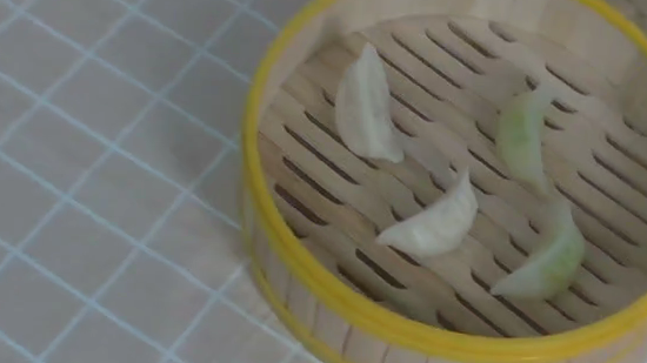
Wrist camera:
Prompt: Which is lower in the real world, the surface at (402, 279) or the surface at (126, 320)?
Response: the surface at (126, 320)

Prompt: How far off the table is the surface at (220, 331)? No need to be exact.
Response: 0 inches

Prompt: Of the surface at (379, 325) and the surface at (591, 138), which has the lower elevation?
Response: the surface at (591, 138)

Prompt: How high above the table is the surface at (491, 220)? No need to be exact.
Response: 1 inch

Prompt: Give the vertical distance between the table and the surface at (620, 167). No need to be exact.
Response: 1 inch

